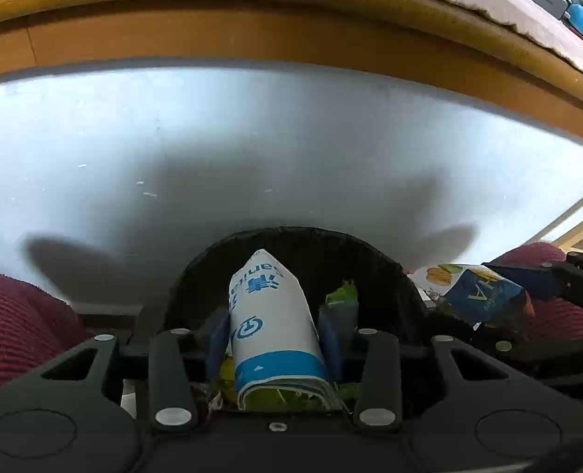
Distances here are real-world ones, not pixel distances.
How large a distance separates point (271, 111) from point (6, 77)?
8.00 inches

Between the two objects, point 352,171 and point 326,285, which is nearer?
point 352,171

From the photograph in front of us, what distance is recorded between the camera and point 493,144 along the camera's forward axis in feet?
0.997

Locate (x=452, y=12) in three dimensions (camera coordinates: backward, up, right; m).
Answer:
(-0.143, 0.120, 0.088)

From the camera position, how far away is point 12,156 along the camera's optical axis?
0.746 ft

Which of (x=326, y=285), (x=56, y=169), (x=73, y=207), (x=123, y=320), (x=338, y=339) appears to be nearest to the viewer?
(x=338, y=339)

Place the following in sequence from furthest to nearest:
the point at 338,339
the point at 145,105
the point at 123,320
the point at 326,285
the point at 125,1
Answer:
the point at 123,320, the point at 326,285, the point at 145,105, the point at 125,1, the point at 338,339

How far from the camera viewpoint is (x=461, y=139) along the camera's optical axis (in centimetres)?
29.5

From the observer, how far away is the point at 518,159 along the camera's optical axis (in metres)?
0.328

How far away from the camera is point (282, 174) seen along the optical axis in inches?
12.28

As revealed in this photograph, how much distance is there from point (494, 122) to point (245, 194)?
0.825ft

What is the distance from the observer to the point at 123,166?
27.0cm

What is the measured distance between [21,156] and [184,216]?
17.8 centimetres

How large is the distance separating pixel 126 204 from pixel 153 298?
0.245m

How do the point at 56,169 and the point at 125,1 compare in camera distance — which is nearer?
the point at 125,1

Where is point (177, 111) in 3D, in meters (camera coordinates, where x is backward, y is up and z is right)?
(-0.232, 0.091, -0.082)

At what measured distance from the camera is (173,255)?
0.408 meters

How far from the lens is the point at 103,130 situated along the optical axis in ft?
0.761

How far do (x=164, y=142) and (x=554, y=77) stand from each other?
31.0 centimetres

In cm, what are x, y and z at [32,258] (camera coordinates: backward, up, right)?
(-37.5, -3.0, -34.9)

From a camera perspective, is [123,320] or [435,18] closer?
[435,18]

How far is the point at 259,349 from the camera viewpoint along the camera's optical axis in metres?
0.110
